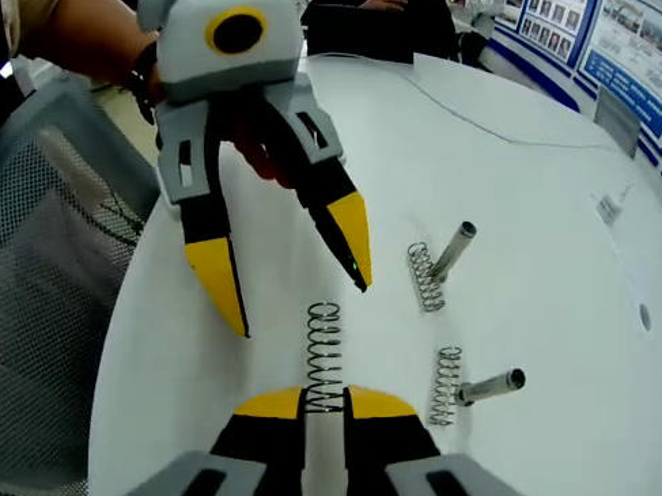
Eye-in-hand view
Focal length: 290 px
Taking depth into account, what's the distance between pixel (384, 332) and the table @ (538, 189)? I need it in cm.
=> Around 29.0 centimeters.
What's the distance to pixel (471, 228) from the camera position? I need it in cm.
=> Around 16.2 centimeters.
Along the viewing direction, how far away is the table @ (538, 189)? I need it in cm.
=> Around 29.3 centimeters.
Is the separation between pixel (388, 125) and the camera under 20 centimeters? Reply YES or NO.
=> NO.
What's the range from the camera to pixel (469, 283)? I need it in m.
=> Around 0.207 meters.
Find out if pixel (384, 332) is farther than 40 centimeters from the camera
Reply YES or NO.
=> NO.
